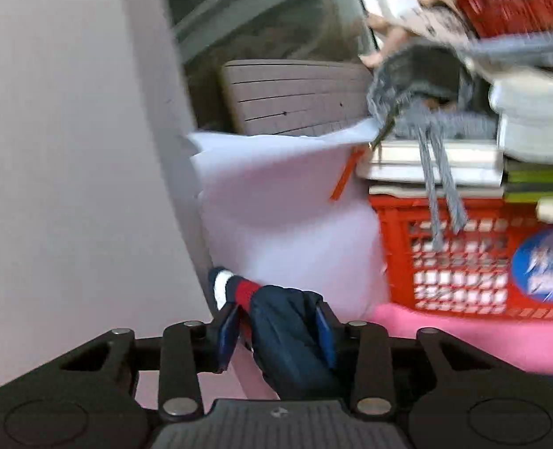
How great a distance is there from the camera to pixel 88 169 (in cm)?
12.9

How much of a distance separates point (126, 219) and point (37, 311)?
2.40 inches

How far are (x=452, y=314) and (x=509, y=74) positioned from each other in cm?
23.7

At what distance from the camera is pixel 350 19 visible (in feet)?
1.234

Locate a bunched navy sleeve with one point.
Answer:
(288, 341)

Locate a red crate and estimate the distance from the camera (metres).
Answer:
[500, 266], 0.254 metres

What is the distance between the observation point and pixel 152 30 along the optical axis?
153 mm

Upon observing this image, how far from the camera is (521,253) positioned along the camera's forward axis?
237mm

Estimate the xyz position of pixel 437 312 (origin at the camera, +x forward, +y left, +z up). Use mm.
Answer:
(310, -169, -92)

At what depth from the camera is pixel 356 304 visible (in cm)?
28.9

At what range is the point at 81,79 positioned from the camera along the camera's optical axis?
0.401 ft

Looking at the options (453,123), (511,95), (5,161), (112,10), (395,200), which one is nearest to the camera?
(5,161)

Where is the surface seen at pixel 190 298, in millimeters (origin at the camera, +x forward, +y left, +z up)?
(171, 46, -40)

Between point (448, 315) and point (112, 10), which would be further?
point (448, 315)

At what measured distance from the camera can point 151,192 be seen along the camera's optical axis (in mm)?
156

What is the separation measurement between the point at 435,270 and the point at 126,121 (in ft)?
0.968

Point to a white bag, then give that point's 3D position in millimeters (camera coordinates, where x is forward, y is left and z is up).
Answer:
[280,218], at (227, -2, 4)

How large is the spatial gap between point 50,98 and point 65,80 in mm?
11

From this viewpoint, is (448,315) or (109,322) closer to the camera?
(109,322)

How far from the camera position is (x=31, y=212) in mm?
109
